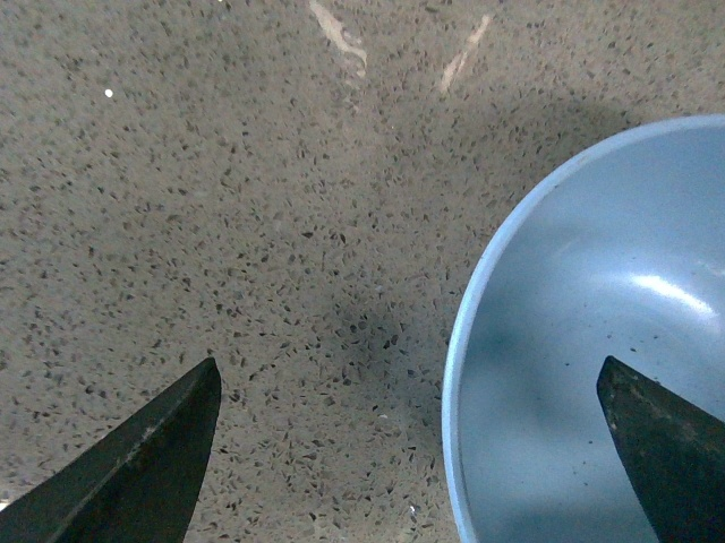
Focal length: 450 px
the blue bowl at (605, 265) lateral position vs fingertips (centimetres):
7.0 to the right
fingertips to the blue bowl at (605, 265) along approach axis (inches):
2.0
